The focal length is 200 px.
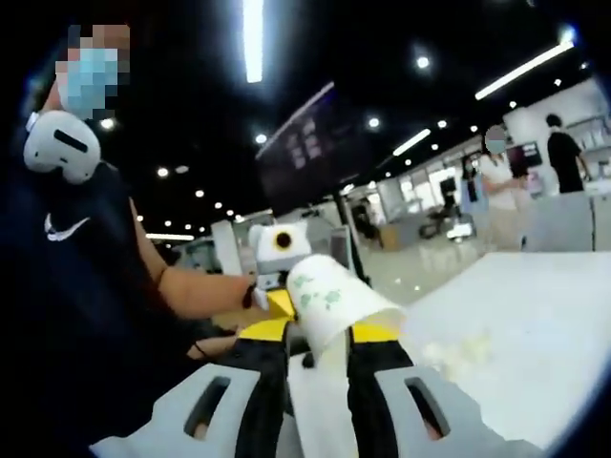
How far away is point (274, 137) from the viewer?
801 millimetres

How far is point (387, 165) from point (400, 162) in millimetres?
400

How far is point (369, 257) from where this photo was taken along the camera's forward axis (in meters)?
5.085

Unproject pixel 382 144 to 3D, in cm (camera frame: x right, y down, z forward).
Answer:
(151.0, -197.5, 408.9)

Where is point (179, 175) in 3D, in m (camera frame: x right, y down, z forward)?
(-2.388, -1.006, 2.888)

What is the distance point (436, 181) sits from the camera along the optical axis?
14.582 ft

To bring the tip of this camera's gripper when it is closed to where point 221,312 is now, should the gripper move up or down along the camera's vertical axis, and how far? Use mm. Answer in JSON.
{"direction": "down", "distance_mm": 95}

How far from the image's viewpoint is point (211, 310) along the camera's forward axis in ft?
1.052

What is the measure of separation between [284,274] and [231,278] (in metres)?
0.137

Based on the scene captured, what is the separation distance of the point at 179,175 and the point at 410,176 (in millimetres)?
5364

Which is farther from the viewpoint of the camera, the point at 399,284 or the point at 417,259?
the point at 417,259

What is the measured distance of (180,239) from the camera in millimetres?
4721

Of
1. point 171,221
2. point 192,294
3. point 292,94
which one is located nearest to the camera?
point 192,294

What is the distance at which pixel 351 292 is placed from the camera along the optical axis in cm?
12.4

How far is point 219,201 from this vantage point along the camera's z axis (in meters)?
4.505

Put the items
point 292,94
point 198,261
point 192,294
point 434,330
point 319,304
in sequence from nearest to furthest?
point 319,304
point 192,294
point 434,330
point 292,94
point 198,261

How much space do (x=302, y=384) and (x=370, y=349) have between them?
1.787 ft

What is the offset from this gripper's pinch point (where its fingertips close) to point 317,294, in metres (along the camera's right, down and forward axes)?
(-0.010, -0.014, 0.002)

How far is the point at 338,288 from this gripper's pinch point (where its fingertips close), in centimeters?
1.9

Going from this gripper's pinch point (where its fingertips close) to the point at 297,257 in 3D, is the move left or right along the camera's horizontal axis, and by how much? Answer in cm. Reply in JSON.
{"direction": "left", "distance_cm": 3.5}

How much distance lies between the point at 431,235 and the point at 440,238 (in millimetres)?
277

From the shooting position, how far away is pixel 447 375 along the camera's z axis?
27.3 cm

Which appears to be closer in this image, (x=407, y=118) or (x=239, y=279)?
(x=239, y=279)

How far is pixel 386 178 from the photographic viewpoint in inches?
206.94

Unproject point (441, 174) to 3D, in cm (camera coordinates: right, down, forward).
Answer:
(327.0, -150.3, 436.2)

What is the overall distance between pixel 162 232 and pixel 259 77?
4829 mm

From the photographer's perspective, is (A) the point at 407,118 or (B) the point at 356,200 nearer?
(A) the point at 407,118
